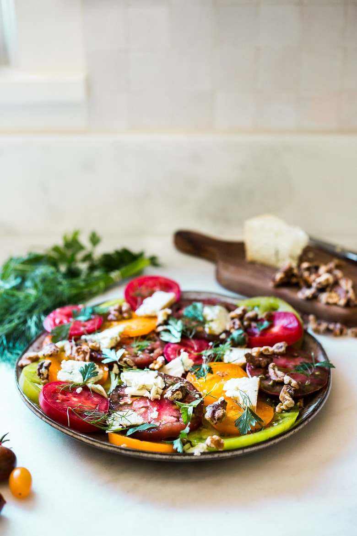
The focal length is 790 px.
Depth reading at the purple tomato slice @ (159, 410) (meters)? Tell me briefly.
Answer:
Relative to the camera, the purple tomato slice @ (159, 410) sits at a depth of 0.658 m.
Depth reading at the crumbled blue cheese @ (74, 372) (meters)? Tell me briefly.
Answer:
Relative to the camera, the crumbled blue cheese @ (74, 372) sits at a depth of 0.702 m.
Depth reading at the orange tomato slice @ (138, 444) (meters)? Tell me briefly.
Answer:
Relative to the camera, the orange tomato slice @ (138, 444) sits at a depth of 0.630 m.
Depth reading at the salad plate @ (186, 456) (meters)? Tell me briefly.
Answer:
Relative to the camera, the salad plate @ (186, 456) sits at a depth of 0.616 m.
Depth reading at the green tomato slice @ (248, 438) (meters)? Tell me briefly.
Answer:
Relative to the camera, the green tomato slice @ (248, 438) sits at a depth of 0.632 m.
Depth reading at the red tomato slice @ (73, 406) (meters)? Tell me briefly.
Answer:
Relative to the camera, the red tomato slice @ (73, 406) sits at a depth of 0.662 m.
